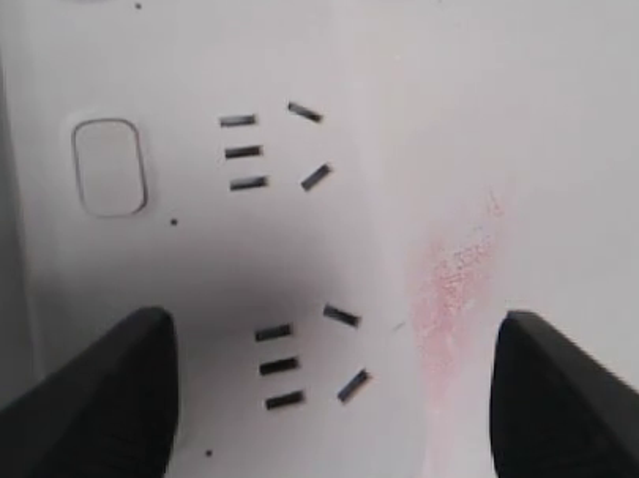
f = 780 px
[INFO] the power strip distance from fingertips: 43 mm
